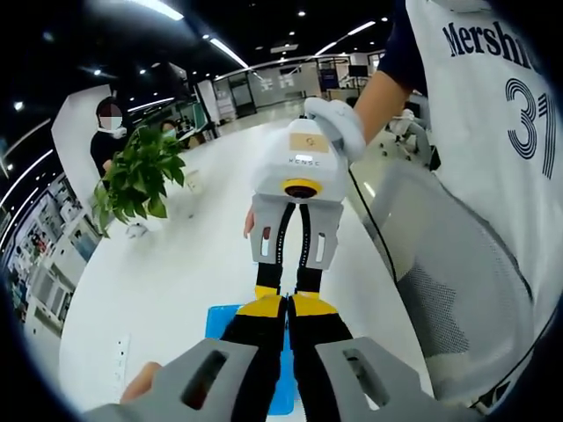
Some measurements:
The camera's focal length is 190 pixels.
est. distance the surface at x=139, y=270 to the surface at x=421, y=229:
72 cm
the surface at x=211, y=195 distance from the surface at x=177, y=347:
53 cm
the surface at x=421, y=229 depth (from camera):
27 cm
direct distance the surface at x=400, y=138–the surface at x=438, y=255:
245 cm
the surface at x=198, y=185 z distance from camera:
68 cm
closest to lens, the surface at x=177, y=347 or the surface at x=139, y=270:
The surface at x=177, y=347
